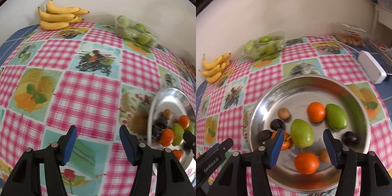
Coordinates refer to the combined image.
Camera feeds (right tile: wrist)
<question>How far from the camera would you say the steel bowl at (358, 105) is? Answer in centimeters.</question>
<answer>Roughly 14.6 cm.</answer>
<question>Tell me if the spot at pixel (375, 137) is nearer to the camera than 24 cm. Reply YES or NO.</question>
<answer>YES.</answer>
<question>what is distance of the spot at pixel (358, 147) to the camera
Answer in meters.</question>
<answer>Roughly 0.117 m.</answer>
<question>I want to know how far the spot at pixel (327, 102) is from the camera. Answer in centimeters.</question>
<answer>Roughly 19.3 cm.</answer>
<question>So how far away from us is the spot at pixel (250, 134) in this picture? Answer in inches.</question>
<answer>Roughly 6.2 in.</answer>
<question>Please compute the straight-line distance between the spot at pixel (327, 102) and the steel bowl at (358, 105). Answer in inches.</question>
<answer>Roughly 2.7 in.</answer>
